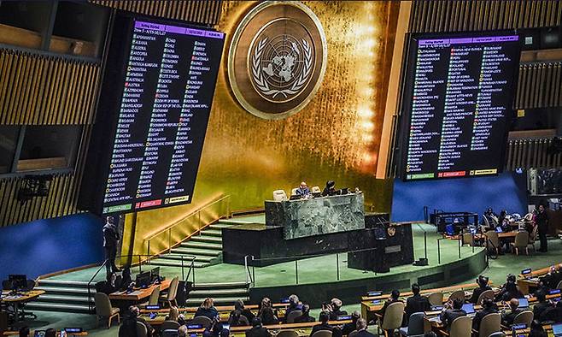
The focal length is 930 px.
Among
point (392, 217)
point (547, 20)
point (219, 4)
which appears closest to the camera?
point (219, 4)

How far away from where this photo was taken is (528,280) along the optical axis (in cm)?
2006

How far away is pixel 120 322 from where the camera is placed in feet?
64.0

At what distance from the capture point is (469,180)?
1248 inches

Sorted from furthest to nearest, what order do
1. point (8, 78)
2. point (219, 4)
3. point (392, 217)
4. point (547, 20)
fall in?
point (392, 217)
point (547, 20)
point (219, 4)
point (8, 78)

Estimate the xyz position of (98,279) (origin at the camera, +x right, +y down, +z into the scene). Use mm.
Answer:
(-4410, 2675, 22531)

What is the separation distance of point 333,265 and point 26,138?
8.10m

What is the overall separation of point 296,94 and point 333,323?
484 inches

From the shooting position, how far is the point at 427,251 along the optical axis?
2488 cm

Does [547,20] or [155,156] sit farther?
[547,20]

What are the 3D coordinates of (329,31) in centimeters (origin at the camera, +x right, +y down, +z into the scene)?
(141, -400, 2716)

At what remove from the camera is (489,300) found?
1520cm

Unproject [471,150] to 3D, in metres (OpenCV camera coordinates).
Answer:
(5.01, -0.48, 24.44)

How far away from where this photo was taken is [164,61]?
19.7m

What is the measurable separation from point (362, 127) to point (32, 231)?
10.6 meters

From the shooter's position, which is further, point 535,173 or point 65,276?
point 535,173

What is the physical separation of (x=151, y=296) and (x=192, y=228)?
21.9ft

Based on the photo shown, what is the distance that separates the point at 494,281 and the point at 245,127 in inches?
323

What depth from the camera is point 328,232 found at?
2412cm

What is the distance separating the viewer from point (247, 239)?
23.3 m

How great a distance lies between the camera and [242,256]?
2347cm

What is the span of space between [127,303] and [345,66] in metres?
11.3

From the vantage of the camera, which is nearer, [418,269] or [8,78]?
[8,78]
